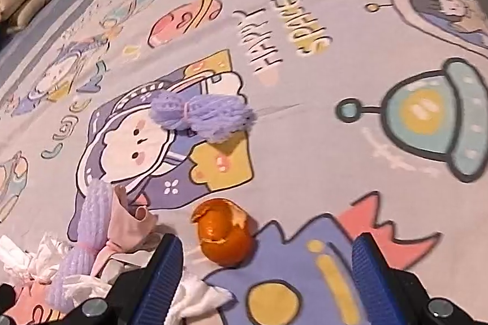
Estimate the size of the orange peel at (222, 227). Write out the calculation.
Physical size ≈ 6.2 cm
Edge pixels: (213, 199), (235, 265)
Apparent size = √((235 - 213)² + (265 - 199)²) = 70 px
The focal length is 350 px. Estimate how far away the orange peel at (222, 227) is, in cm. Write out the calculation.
Distance from the camera = focal length × physical size / apparent size = 350 × 6.2 / 70 = 31.0 cm
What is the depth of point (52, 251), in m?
0.33
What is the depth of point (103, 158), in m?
0.44
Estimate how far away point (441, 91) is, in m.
0.33
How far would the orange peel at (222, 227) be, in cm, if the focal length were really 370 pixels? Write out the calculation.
Distance from the camera = focal length × physical size / apparent size = 370 × 6.2 / 70 = 32.8 cm
